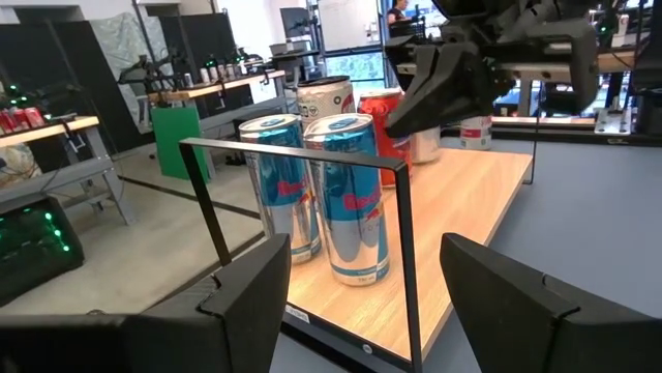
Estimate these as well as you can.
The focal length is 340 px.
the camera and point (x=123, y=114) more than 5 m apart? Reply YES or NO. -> NO
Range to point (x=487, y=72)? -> Approximately 0.24 m.
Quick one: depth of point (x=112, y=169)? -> Approximately 2.54 m.
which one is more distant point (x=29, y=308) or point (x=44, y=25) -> Probably point (x=44, y=25).
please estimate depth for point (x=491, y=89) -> 0.25 m from the camera.
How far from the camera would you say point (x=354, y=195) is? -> Estimated at 0.26 m.
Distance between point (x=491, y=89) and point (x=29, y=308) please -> ~2.53 m
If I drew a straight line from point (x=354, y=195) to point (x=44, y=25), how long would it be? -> Roughly 4.23 m in a straight line.
